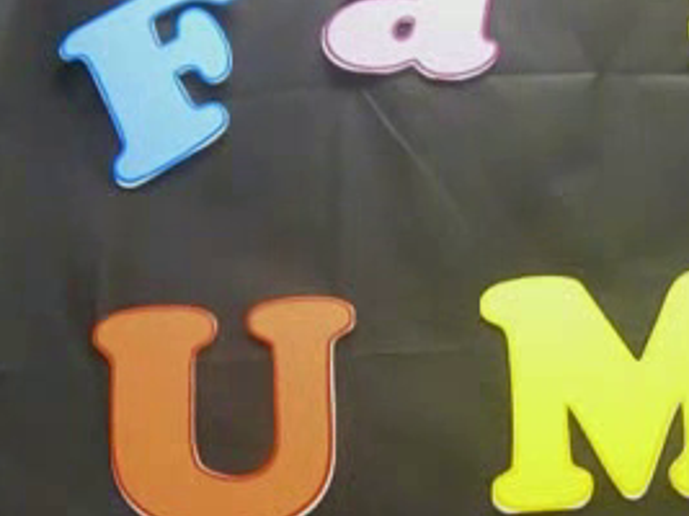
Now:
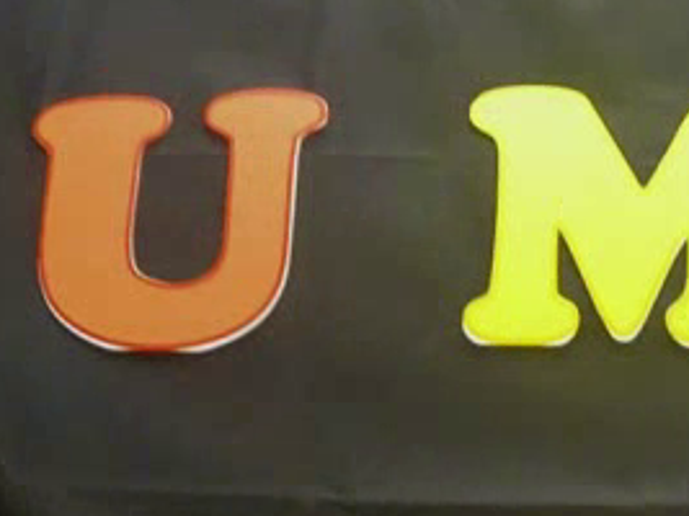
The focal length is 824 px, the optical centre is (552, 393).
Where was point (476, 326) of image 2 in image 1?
[503, 497]
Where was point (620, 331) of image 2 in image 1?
[630, 490]
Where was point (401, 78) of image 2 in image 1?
[415, 278]
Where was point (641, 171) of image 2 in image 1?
[634, 345]
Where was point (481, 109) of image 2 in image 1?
[489, 303]
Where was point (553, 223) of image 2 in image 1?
[562, 401]
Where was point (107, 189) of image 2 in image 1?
[166, 393]
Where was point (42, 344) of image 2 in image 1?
out of view
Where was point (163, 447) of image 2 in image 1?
out of view
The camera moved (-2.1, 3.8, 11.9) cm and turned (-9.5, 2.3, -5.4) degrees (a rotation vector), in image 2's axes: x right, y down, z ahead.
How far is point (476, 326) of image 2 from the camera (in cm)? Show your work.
Same point in image 1: (503, 497)
Lens distortion: too large to triangulate
Depth ≈ 76.9 cm
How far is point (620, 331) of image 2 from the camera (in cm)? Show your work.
Same point in image 1: (630, 490)
Lens distortion: too large to triangulate
Depth ≈ 78.3 cm
